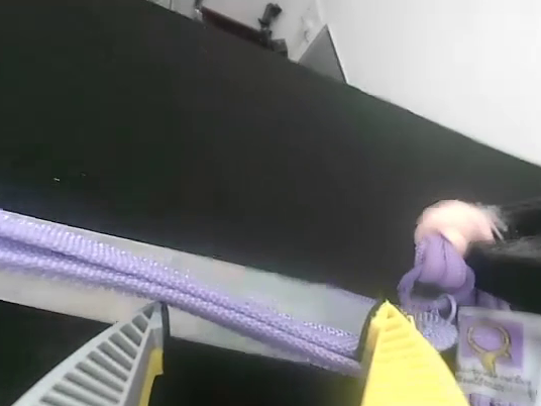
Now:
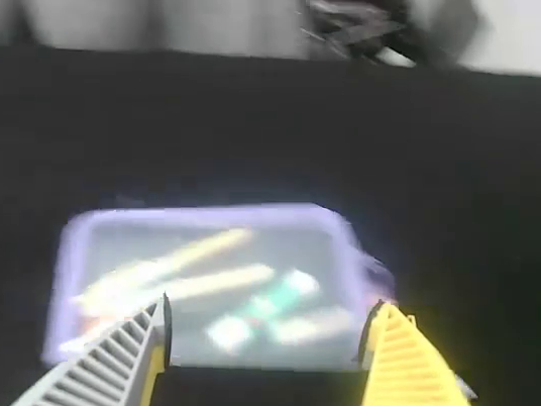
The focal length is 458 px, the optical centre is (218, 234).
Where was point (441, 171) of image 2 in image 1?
[278, 153]
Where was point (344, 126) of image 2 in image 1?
[189, 89]
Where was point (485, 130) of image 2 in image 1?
[318, 127]
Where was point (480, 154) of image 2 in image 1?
[313, 146]
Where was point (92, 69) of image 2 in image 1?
out of view
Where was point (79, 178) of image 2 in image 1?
out of view
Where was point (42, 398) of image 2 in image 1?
on the gripper
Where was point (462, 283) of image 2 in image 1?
[291, 262]
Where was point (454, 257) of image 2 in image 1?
[285, 236]
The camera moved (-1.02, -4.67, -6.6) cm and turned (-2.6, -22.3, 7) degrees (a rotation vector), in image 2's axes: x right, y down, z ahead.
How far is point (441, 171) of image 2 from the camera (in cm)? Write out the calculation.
Match in image 1: (278, 153)
Lens distortion: small
With the camera's turn undone = (278, 153) rotated by (2.6, 22.3, -7) degrees = (467, 99)
Disparity in y = 99 - 171 = -72 px
Pixels from centre = 99 - 234 = -135 px
Depth = (focal length * move down - pixels from centre * move ahead) / disparity = (458 * (-4.67) - (-135) * (-6.6)) / (-72) = (-2138.86 - 891) / (-72) = -3029.86 / (-72) = 42.1 cm
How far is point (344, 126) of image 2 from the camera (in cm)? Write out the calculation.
Match in image 1: (189, 89)
Lens distortion: small
With the camera's turn undone = (189, 89) rotated by (2.6, 22.3, -7) degrees = (353, 52)
Disparity in y = 52 - 126 = -74 px
Pixels from centre = 52 - 234 = -182 px
Depth = (focal length * move down - pixels from centre * move ahead) / disparity = (458 * (-4.67) - (-182) * (-6.6)) / (-74) = (-2138.86 - 1201.2) / (-74) = -3340.06 / (-74) = 45.1 cm
